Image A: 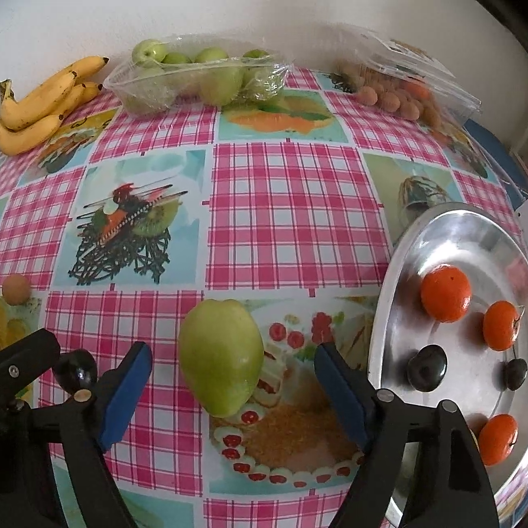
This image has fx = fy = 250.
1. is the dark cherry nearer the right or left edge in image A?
Left
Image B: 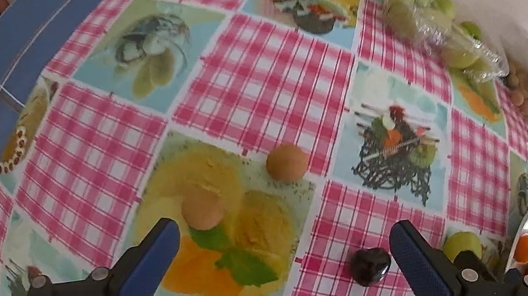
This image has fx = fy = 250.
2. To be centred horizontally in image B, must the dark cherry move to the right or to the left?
Left
